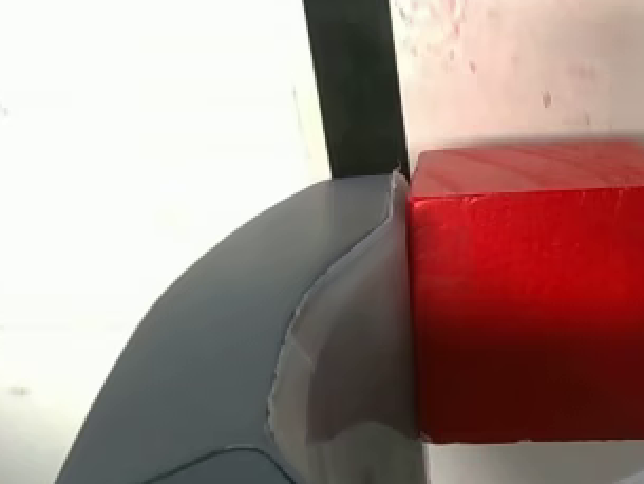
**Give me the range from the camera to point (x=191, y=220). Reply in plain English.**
Its depth is about 20.3cm.

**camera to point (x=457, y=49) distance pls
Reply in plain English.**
Close to 17.0cm.

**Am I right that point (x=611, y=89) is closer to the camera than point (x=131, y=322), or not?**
Yes

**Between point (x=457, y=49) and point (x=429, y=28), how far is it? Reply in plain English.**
I'd say 0.7cm.

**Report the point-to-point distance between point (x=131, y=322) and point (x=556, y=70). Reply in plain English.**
Looks like 12.4cm.

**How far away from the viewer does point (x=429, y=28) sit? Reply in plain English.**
The depth is 16.9cm.

